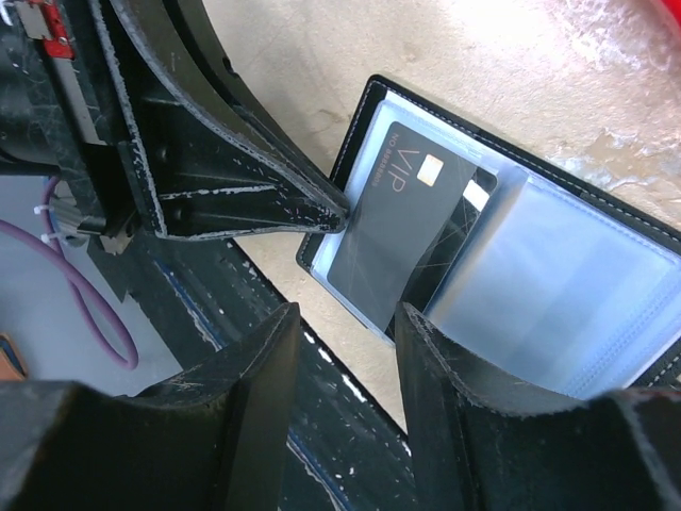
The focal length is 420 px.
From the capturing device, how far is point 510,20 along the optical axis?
0.15m

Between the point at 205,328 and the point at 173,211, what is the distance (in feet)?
0.40

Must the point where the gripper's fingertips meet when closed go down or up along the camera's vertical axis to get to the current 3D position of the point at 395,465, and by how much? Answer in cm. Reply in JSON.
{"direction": "down", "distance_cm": 8.6}

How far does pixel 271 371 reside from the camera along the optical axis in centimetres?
9.8

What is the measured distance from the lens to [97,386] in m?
0.39

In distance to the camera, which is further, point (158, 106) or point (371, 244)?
point (371, 244)

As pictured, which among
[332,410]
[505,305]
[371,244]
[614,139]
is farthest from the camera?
[332,410]

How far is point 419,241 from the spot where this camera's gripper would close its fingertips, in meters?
0.05

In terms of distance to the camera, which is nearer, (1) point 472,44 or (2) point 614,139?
(2) point 614,139

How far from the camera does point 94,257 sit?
1.168 ft

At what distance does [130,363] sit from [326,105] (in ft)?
0.89

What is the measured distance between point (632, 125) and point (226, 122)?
140 millimetres

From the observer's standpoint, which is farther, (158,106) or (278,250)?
(278,250)

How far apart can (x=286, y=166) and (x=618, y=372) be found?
0.14m

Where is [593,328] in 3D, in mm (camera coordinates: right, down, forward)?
(86, 23, 146)

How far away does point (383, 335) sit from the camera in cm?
20.3

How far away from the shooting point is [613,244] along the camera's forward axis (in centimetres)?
14.3

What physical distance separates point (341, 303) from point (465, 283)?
0.07 metres

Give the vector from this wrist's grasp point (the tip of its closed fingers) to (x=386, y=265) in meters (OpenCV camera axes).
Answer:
(0.019, -0.016, 0.042)

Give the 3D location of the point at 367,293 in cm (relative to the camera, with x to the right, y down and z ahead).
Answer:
(0.9, 1.5, 20.1)

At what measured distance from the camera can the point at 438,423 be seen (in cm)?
8.0

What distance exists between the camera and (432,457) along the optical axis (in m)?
0.09

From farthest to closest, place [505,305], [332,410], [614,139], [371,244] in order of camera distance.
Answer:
[332,410], [371,244], [505,305], [614,139]

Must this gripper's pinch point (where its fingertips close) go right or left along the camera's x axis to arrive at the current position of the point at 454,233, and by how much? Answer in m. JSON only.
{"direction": "right", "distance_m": 0.044}

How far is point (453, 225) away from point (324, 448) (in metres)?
0.15

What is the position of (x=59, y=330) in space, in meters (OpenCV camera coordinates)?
(-0.299, 0.071, 0.427)

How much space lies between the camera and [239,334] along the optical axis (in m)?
0.27
